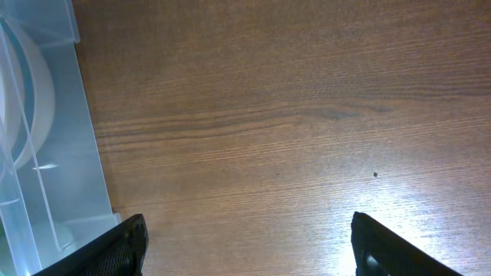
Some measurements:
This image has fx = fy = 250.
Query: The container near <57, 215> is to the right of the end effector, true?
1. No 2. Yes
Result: 1
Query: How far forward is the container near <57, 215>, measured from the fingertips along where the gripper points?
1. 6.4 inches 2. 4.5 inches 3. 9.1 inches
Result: 1
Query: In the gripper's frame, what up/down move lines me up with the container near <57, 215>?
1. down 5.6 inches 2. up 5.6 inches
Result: 1
